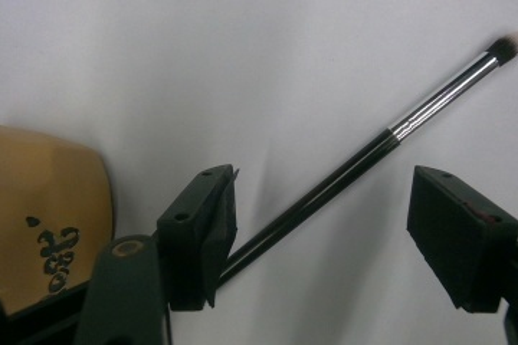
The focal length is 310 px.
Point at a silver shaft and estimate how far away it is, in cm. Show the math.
Pixel: (485, 63)
Edge pixels: (393, 134), (492, 58)
Apparent size = sqrt((492 - 393)^2 + (134 - 58)^2) = 125 px
Physical size: about 4.1 cm
Depth = focal length * physical size / apparent size = 310 * 4.1 / 125 = 10.2 cm
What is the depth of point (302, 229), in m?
0.12
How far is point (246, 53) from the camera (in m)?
0.11
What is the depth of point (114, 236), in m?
0.13
